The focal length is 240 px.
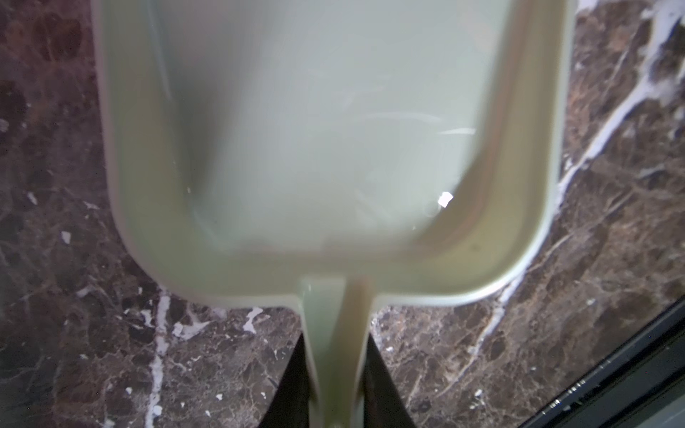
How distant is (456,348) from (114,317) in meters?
0.188

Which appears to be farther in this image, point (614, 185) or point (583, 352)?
point (583, 352)

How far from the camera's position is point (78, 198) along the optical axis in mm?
109

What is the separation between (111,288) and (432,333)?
0.559 feet

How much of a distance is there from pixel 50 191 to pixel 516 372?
0.256 meters

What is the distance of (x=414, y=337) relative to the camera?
0.435 ft

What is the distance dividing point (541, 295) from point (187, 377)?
0.202 meters

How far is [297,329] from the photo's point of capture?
0.131 meters

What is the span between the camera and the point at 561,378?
14.2 cm

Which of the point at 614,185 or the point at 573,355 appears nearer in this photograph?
the point at 614,185

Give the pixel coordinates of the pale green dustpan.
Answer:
(325, 129)

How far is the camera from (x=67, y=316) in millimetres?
129

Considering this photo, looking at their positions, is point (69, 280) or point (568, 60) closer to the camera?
point (568, 60)

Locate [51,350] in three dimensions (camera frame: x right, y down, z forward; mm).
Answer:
(-161, 76, 136)

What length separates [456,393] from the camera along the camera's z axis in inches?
5.72

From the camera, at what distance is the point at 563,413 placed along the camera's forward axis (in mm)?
151

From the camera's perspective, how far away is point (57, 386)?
0.473 ft

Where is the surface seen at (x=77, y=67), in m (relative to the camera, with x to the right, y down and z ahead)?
(-0.100, -0.051, 0.093)
